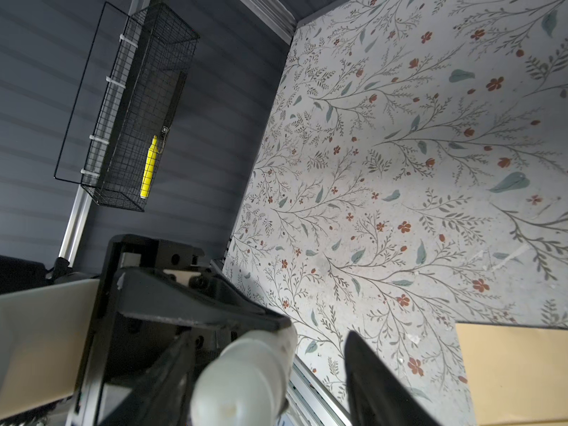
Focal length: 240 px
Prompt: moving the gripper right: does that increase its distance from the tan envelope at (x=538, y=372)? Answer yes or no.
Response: No.

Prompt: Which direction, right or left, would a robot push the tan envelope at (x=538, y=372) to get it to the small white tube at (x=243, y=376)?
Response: left

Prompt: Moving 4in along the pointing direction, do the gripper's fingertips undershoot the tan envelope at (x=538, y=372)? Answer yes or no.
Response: No.

